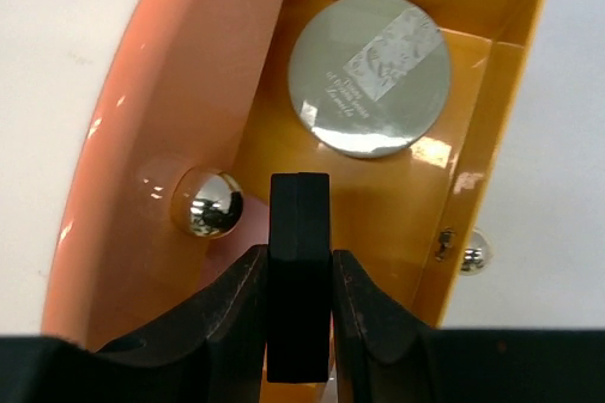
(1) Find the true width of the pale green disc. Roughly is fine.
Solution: 7 cm.
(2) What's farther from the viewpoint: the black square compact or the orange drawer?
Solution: The orange drawer.
